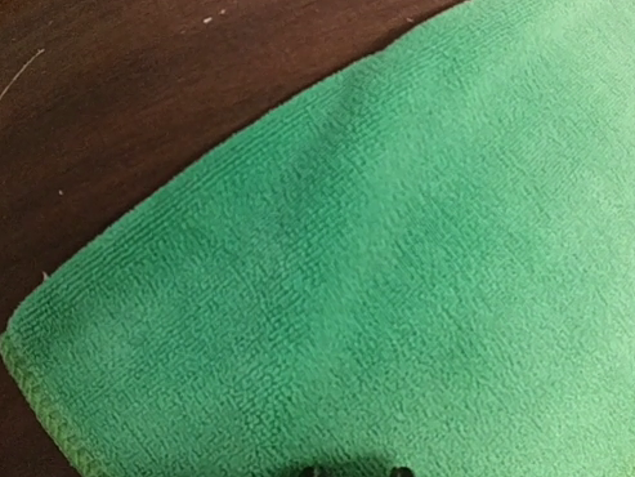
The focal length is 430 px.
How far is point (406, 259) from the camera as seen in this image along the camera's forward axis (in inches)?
4.15

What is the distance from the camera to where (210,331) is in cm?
10.0

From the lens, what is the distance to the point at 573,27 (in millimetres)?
131

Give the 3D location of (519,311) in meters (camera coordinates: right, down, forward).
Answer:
(0.053, 0.019, 0.103)

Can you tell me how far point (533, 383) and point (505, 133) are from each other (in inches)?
2.80

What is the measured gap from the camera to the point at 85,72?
115 mm

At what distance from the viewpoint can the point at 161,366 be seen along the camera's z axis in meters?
0.097

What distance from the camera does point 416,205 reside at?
0.109m

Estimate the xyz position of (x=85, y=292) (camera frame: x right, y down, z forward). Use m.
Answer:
(-0.060, 0.013, 0.100)

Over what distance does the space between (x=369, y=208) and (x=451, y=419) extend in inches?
2.23

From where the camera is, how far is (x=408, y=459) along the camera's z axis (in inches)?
3.68

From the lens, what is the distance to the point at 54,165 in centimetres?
10.8

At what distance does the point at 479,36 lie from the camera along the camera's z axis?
0.410ft

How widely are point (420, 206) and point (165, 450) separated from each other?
89mm

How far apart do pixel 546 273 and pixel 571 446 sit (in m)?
0.049

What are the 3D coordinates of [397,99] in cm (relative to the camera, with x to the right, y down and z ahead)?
(2.2, -3.9, 11.6)

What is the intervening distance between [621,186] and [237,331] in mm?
124

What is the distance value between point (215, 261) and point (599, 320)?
0.106 m

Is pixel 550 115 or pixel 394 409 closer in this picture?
pixel 394 409

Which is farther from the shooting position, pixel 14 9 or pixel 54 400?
pixel 14 9

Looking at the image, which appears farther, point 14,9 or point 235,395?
point 14,9
